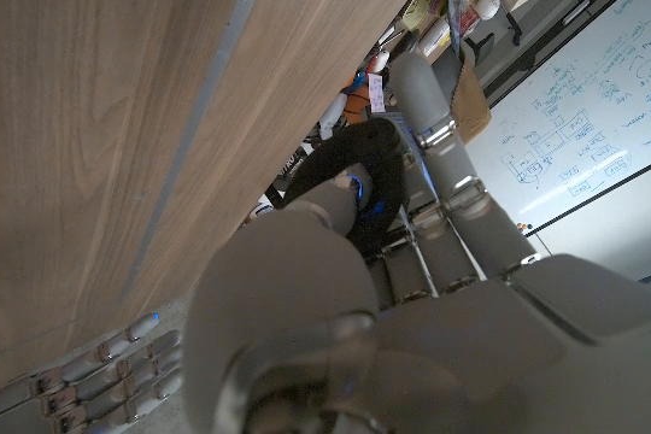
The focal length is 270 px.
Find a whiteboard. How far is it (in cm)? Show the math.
Pixel: (620, 103)
Endpoints: (566, 44), (638, 171)
Size in pixels = √((638 − 566)² + (171 − 44)²) = 146 px
Actual size ≈ 76.5 cm
Depth = focal length × actual size ÷ size in pixels = 270 × 76.5 ÷ 146 = 141.5 cm
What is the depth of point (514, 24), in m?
1.64
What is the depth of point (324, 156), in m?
0.14
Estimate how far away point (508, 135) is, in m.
1.71
